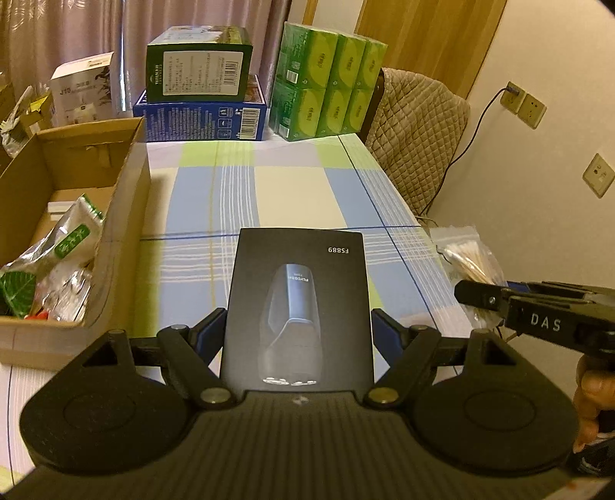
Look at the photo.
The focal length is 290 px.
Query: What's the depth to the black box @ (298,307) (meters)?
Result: Looks like 0.14m.
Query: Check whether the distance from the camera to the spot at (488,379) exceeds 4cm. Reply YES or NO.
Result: YES
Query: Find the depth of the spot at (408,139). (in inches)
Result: I'd say 33in.
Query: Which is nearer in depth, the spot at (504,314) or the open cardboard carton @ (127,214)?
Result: The spot at (504,314).
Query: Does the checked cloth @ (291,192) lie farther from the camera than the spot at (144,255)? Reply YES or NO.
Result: YES
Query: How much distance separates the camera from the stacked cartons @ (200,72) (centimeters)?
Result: Around 45cm.
